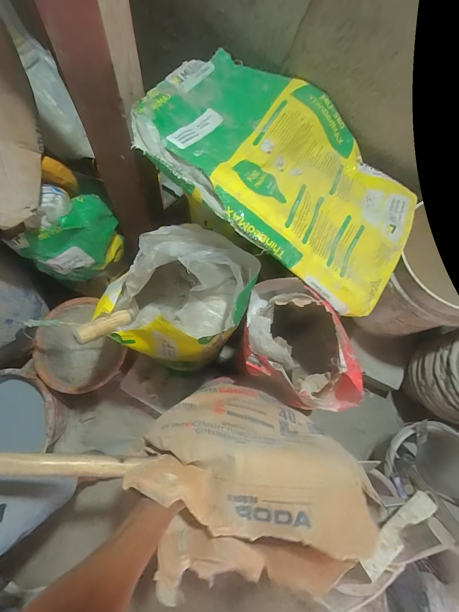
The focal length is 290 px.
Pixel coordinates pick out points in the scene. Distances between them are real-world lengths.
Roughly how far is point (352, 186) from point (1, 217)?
29.59 inches

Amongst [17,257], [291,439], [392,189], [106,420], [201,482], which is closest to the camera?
[201,482]

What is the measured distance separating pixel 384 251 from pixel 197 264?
40.1 cm

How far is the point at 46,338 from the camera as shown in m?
0.92

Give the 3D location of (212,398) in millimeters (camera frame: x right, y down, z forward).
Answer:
(-32, 176, 557)

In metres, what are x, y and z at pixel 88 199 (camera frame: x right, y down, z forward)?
(-0.355, -0.269, 0.739)

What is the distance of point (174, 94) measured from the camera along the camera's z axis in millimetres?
561

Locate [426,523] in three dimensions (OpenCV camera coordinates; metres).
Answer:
(0.377, 0.414, 0.558)

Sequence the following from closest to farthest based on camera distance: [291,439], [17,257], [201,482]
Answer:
[201,482], [291,439], [17,257]

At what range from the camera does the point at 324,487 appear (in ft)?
1.30

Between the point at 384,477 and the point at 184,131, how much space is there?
37.84 inches

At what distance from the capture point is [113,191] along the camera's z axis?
0.74 metres

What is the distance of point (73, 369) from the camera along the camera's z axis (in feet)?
2.98

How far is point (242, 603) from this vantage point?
0.81 m

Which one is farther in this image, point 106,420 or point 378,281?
point 106,420

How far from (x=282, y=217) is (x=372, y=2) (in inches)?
15.08

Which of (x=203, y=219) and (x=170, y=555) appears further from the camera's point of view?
(x=203, y=219)

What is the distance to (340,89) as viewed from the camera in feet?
2.11

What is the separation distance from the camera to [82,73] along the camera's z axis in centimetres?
46.7

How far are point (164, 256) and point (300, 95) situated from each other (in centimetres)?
46.2

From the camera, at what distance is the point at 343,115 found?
68.9 cm

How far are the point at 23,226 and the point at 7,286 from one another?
18.9cm

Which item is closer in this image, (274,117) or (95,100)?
(95,100)
